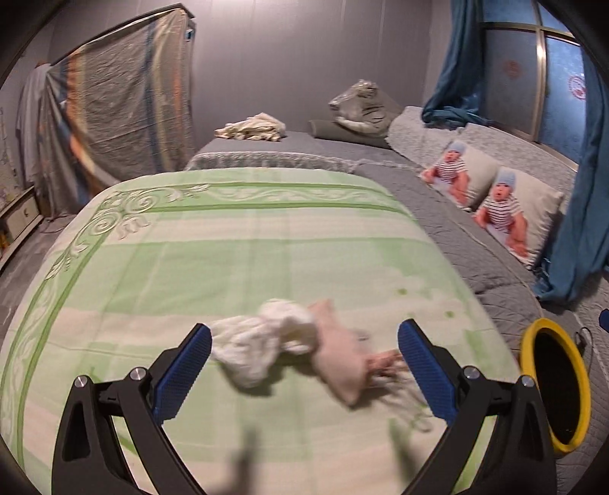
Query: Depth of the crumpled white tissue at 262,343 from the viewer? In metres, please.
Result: 0.165 m or so.
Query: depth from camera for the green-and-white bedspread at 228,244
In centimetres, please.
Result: About 29.8 cm.
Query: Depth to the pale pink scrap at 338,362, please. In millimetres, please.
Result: The camera is 156 mm from the pale pink scrap at 338,362.
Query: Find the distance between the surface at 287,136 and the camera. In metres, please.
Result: I'd say 1.669 m.
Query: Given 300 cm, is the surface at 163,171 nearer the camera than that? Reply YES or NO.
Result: YES.
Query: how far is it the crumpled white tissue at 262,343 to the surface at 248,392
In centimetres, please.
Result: 4.3 cm
